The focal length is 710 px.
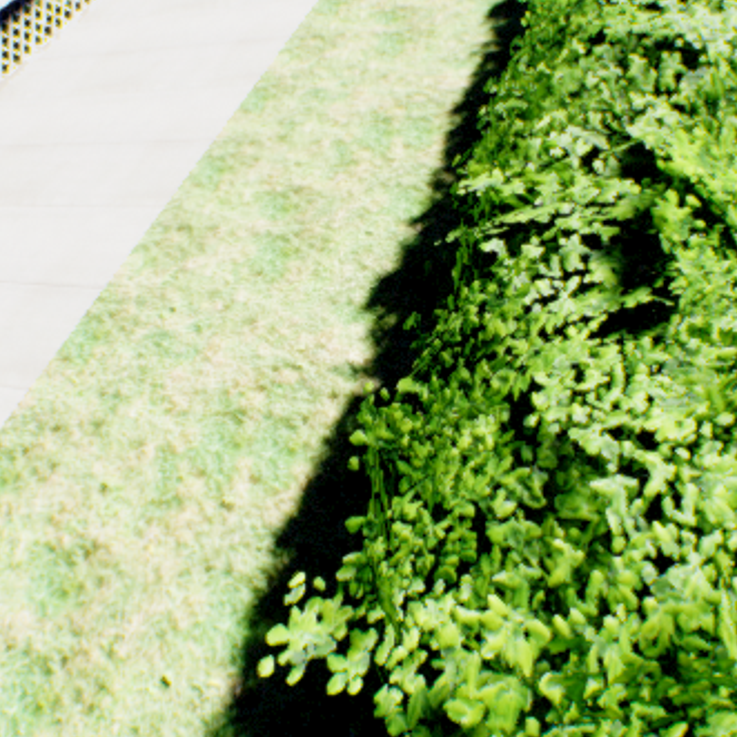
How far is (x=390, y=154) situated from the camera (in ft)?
24.3

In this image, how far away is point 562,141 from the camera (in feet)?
11.2

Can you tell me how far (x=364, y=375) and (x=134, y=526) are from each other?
1990 millimetres

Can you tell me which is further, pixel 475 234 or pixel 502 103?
pixel 502 103

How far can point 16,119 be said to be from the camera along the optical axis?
1041cm

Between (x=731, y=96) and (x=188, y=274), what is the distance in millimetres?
5136

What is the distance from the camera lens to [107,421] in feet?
19.9

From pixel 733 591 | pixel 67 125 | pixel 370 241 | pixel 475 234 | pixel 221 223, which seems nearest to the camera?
pixel 733 591

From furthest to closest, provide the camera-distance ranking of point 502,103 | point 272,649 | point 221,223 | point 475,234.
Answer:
point 221,223, point 272,649, point 502,103, point 475,234

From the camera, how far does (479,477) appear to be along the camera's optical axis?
8.16 feet

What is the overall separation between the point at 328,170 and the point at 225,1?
5.88 metres

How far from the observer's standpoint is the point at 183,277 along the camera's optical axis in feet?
23.0

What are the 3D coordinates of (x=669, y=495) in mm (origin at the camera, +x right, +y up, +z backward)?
(935, -378, -2241)

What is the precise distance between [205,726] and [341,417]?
2.12 metres

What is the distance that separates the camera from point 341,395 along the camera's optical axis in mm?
5573

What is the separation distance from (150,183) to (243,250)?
2.08m

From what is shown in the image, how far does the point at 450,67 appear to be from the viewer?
26.9ft

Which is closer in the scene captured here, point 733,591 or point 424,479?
point 733,591

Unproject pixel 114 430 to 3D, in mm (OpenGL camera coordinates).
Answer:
(-2064, -465, -5975)

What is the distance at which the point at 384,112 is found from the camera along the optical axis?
7.95 meters

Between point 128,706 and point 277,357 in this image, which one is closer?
point 128,706

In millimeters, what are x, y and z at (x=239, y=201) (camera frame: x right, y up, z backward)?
(-1387, 1844, -7577)

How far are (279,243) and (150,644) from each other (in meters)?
3.71
